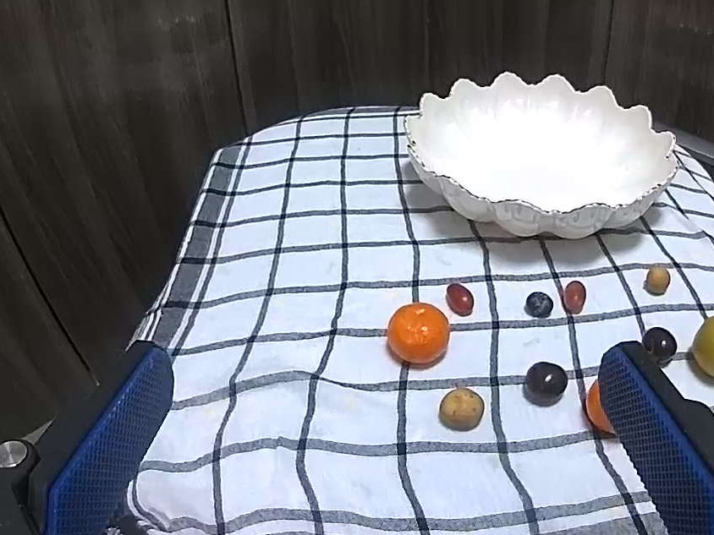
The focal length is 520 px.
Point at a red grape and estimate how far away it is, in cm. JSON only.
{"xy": [459, 299], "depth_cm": 39.4}
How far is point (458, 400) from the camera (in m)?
0.30
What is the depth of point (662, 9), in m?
0.67
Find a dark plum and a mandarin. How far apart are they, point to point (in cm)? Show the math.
Dark plum: pixel (544, 381), depth ≈ 31.2 cm
Mandarin: pixel (417, 333), depth ≈ 34.3 cm
Gap in the image plane ≈ 8.6 cm
Depth gap = 34.3 - 31.2 = 3.1 cm
Straight-line distance = sqrt(gap in the image plane^2 + depth gap^2) = sqrt(8.6^2 + 3.1^2) = 9.1 cm
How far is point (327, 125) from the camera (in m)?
0.67
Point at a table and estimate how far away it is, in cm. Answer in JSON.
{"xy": [308, 510], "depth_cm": 25.9}
